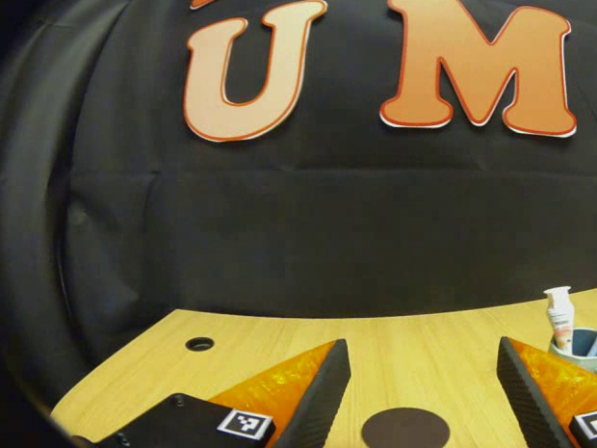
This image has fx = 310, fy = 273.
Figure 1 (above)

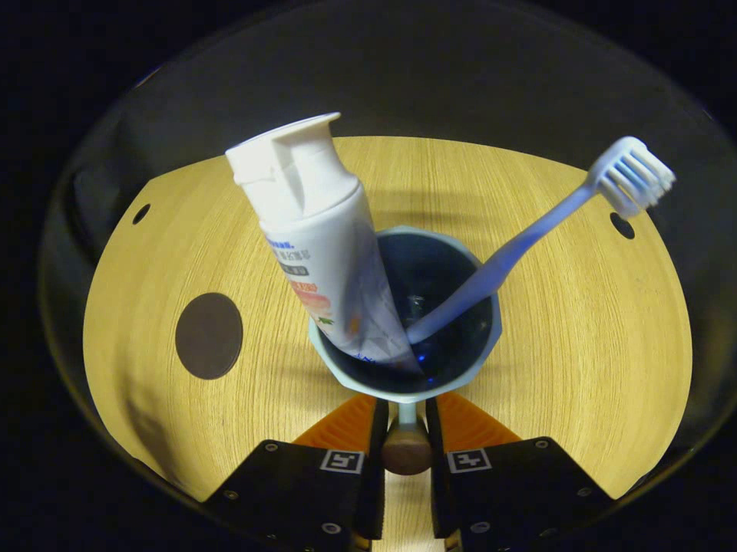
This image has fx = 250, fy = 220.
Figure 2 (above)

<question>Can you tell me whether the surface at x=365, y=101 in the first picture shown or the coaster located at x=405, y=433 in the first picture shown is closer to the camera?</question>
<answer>the coaster located at x=405, y=433 in the first picture shown</answer>
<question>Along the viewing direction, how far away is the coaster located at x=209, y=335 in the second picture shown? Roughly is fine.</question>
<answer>approx. 0.19 m</answer>
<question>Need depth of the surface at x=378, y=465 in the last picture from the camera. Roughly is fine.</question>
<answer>approx. 0.07 m</answer>
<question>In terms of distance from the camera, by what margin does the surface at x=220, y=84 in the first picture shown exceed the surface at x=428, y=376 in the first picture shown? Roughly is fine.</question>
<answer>approx. 0.17 m</answer>
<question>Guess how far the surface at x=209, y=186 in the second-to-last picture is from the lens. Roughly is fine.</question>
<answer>approx. 0.61 m</answer>
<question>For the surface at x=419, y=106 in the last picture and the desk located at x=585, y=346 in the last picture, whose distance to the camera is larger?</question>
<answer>the surface at x=419, y=106 in the last picture</answer>
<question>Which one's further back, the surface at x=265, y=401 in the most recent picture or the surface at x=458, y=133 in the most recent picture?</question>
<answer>the surface at x=458, y=133 in the most recent picture</answer>
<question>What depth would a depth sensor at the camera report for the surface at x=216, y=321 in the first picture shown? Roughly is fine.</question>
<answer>approx. 0.65 m</answer>
